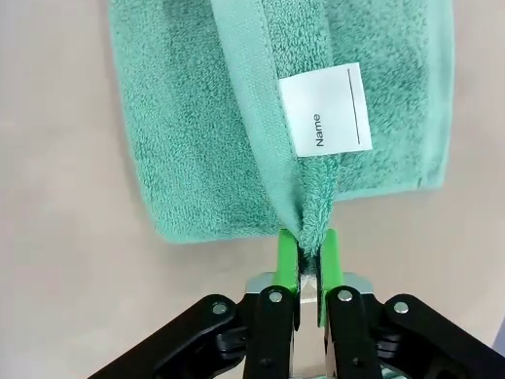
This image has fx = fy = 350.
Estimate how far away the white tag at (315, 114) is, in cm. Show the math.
Real size ~ 2.9 cm
Edge pixels: (287, 119), (366, 105)
Size in the image = sqrt((366 - 287)**2 + (119 - 105)**2) = 80 px
Distance = focal length * real size / size in the image = 350 * 2.9 / 80 = 12.7 cm
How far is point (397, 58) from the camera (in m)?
0.184
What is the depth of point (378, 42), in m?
0.178
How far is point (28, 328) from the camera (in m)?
0.201
